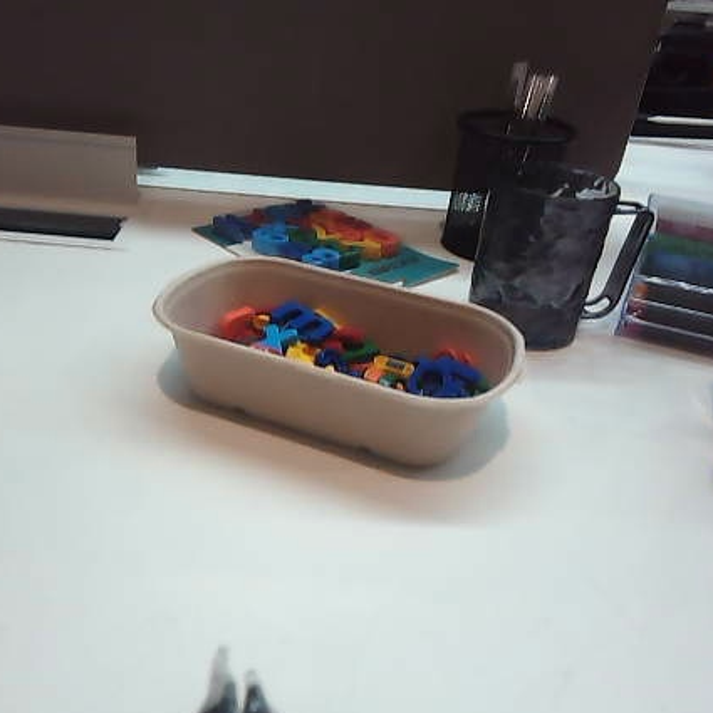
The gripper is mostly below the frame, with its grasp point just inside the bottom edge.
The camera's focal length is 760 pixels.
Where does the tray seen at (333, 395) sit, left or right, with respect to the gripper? right
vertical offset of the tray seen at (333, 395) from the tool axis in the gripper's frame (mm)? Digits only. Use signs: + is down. 100
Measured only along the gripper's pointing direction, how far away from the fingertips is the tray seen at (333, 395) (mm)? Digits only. 240
